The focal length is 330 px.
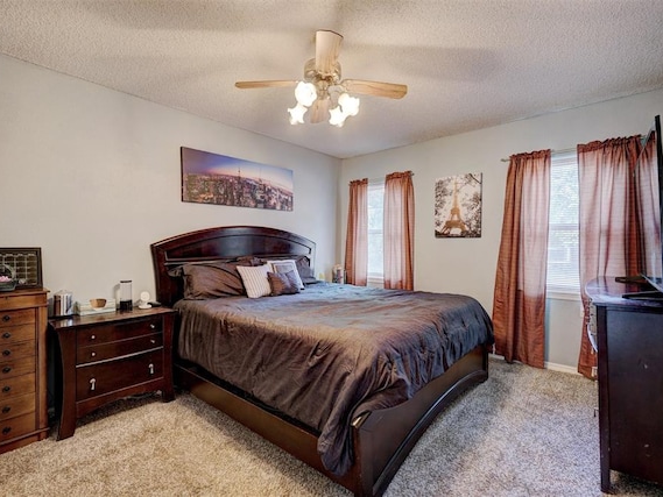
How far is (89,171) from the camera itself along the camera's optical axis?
8.80 ft

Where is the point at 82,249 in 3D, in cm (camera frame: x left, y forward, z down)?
(209, 264, 1)

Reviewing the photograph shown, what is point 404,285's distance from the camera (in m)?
4.50

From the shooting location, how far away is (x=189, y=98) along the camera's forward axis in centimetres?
304

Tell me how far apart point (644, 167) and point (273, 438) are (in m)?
3.13

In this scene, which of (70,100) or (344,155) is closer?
(70,100)

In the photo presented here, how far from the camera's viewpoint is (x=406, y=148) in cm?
459

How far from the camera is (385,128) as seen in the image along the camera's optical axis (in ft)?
12.7

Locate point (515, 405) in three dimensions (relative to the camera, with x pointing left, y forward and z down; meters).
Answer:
(-1.47, 2.67, 1.26)

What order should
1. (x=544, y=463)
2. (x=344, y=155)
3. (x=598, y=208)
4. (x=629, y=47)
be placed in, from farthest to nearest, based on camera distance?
(x=344, y=155)
(x=598, y=208)
(x=629, y=47)
(x=544, y=463)

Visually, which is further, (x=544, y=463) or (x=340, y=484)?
(x=544, y=463)

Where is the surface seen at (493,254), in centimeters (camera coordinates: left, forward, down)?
(-189, 389, 7)

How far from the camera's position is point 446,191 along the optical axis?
4.21 metres

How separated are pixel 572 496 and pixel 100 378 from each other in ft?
9.75

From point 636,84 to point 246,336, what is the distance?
382 centimetres

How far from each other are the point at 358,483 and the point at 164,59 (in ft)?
9.89

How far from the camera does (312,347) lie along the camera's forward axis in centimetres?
185

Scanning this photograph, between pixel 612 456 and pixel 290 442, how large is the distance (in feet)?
5.54

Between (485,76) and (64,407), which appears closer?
(64,407)

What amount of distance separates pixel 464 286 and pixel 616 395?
2.42m

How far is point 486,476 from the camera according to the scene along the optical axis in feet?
6.06

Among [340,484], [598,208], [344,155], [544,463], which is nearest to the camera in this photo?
[340,484]

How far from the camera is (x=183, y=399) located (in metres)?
2.70
